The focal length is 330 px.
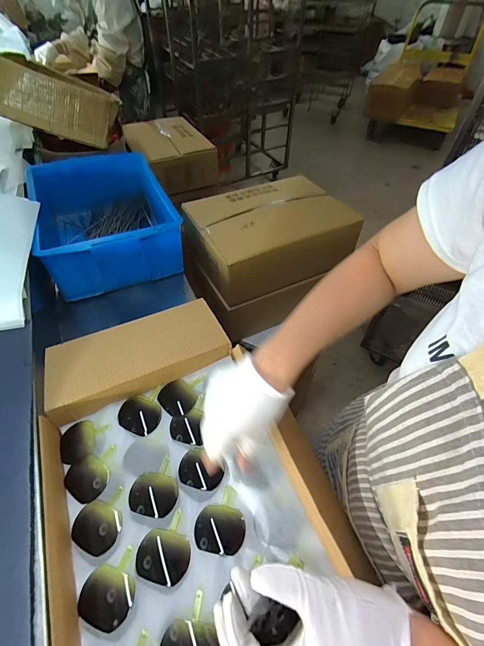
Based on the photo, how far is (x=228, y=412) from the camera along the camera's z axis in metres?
0.349

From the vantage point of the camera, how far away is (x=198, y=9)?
67.81 inches

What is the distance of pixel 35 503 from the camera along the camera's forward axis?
0.358 metres

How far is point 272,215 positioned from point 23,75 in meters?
0.686

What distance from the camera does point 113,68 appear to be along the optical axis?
125.8cm

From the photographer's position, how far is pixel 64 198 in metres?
0.927

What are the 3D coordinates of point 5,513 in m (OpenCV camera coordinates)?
(-0.253, 0.204, 0.348)

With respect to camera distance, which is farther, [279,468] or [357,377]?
[357,377]

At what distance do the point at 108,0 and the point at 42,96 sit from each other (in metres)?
0.592

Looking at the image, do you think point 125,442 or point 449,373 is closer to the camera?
point 449,373

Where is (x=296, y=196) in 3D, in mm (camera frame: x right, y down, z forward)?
(146, -335, 863)

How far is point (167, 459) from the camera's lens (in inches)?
17.30

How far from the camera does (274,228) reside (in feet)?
2.568

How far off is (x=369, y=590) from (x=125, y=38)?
1612 millimetres

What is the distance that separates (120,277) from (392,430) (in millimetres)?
639

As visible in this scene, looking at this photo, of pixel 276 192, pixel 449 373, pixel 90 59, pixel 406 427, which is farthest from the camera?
pixel 90 59

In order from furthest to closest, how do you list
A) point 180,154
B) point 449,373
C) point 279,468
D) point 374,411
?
point 180,154, point 279,468, point 374,411, point 449,373

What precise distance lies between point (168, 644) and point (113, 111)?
116.4 centimetres

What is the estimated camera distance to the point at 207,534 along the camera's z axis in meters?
0.425

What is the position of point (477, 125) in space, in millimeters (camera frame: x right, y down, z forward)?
(670, -561, 924)

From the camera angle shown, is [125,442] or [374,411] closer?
[374,411]

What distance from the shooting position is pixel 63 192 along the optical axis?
0.910 metres

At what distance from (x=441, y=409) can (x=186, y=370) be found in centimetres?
35.4
